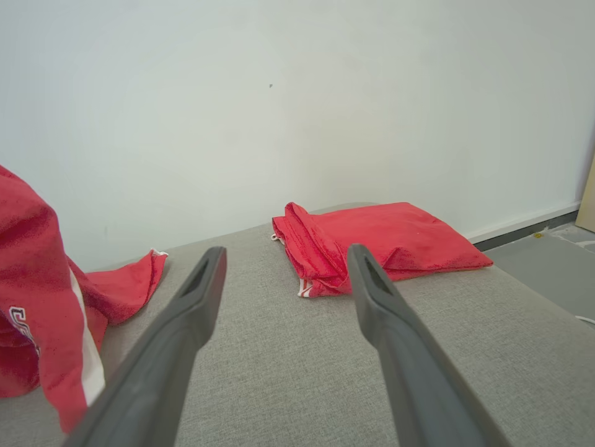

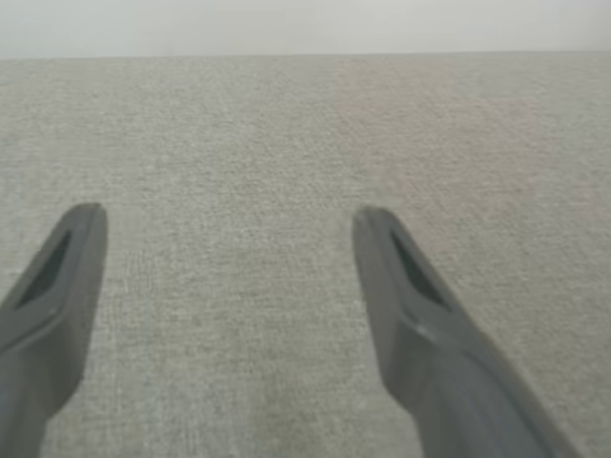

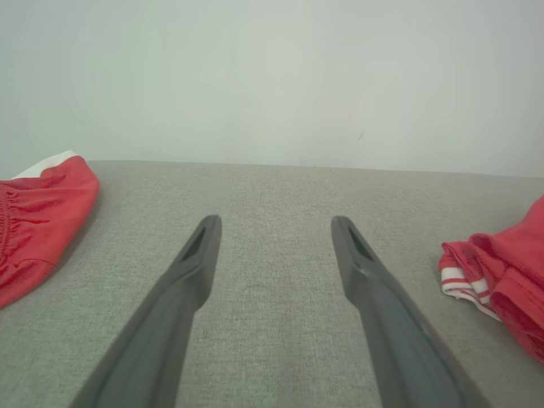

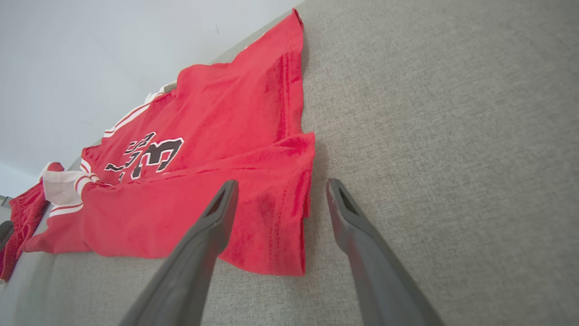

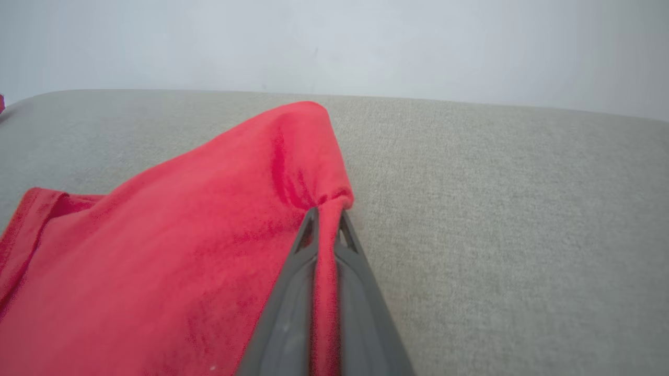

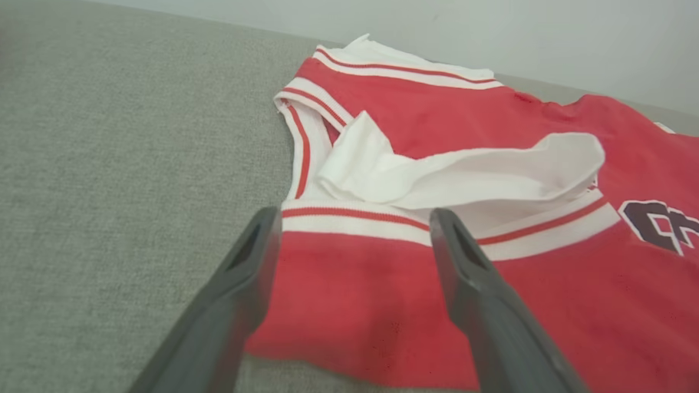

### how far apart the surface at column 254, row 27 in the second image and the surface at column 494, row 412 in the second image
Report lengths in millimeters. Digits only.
477

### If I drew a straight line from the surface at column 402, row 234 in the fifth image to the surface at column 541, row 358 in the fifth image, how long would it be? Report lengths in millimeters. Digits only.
85

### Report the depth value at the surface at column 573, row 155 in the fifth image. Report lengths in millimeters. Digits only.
207

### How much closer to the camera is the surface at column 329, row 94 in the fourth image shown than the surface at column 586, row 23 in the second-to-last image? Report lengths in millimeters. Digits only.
147

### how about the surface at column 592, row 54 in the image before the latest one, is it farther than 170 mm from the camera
yep

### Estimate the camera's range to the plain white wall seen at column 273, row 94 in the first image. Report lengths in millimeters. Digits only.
578

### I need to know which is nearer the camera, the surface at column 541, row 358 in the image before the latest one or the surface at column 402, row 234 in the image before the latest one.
surface at column 541, row 358 in the image before the latest one

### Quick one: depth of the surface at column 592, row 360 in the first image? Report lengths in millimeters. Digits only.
209

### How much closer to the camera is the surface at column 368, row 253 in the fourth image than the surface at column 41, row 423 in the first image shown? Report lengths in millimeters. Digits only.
146

